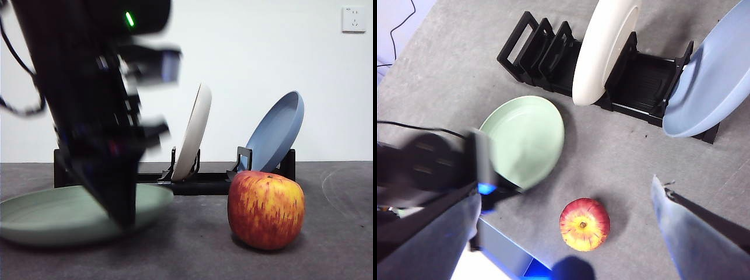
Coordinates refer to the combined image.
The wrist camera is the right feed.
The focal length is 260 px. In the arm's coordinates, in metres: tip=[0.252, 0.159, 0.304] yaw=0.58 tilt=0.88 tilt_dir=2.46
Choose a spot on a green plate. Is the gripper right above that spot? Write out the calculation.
Green plate: pixel (525, 140)
Where the gripper would land: (633, 241)
Error right in the picture ≈ -0.189 m
Error up in the picture ≈ 0.185 m
Picture right, in the arm's axes = (cos(yaw), sin(yaw)) = (cos(0.58), sin(0.58)) = (0.836, 0.548)
Picture up, in the arm's axes = (-sin(yaw), cos(yaw)) = (-0.548, 0.836)
Move = error right × picture right + error up × picture up = -0.189 × (0.836, 0.548) + 0.185 × (-0.548, 0.836) = (-0.259, 0.051) m
New position = tip + move = (0.252, 0.159) + (-0.259, 0.051) = (-0.007, 0.210) m
Length of the move = √((-0.259)² + 0.051²) = 0.264 m
Lined up (within 0.02 m)? 0.264 ≥ 0.02, so no
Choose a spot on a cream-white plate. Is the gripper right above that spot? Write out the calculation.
Cream-white plate: pixel (604, 47)
Where the gripper would land: (633, 241)
Error right in the picture ≈ 0.005 m, ignoring height (the point only appears left of the landing spot because of the viewpoint)
Error up in the picture ≈ 0.203 m
Picture right, in the arm's axes = (cos(yaw), sin(yaw)) = (cos(0.58), sin(0.58)) = (0.836, 0.548)
Picture up, in the arm's axes = (-sin(yaw), cos(yaw)) = (-0.548, 0.836)
Move = error right × picture right + error up × picture up = 0.005 × (0.836, 0.548) + 0.203 × (-0.548, 0.836) = (-0.107, 0.172) m
New position = tip + move = (0.252, 0.159) + (-0.107, 0.172) = (0.145, 0.331) m
Length of the move = √((-0.107)² + 0.172²) = 0.203 m
Lined up (within 0.02 m)? 0.203 ≥ 0.02, so no
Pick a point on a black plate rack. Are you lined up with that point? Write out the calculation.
Black plate rack: pixel (546, 55)
Where the gripper would land: (633, 241)
Error right in the picture ≈ -0.114 m
Error up in the picture ≈ 0.306 m
Picture right, in the arm's axes = (cos(yaw), sin(yaw)) = (cos(0.58), sin(0.58)) = (0.836, 0.548)
Picture up, in the arm's axes = (-sin(yaw), cos(yaw)) = (-0.548, 0.836)
Move = error right × picture right + error up × picture up = -0.114 × (0.836, 0.548) + 0.306 × (-0.548, 0.836) = (-0.263, 0.193) m
New position = tip + move = (0.252, 0.159) + (-0.263, 0.193) = (-0.011, 0.352) m
Length of the move = √((-0.263)² + 0.193²) = 0.326 m
Lined up (within 0.02 m)? 0.326 ≥ 0.02, so no
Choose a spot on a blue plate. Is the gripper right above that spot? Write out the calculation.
Blue plate: pixel (706, 81)
Where the gripper would land: (633, 241)
Error right in the picture ≈ 0.129 m
Error up in the picture ≈ 0.208 m
Picture right, in the arm's axes = (cos(yaw), sin(yaw)) = (cos(0.58), sin(0.58)) = (0.836, 0.548)
Picture up, in the arm's axes = (-sin(yaw), cos(yaw)) = (-0.548, 0.836)
Move = error right × picture right + error up × picture up = 0.129 × (0.836, 0.548) + 0.208 × (-0.548, 0.836) = (-0.006, 0.245) m
New position = tip + move = (0.252, 0.159) + (-0.006, 0.245) = (0.246, 0.404) m
Length of the move = √((-0.006)² + 0.245²) = 0.245 m
Lined up (within 0.02 m)? 0.245 ≥ 0.02, so no
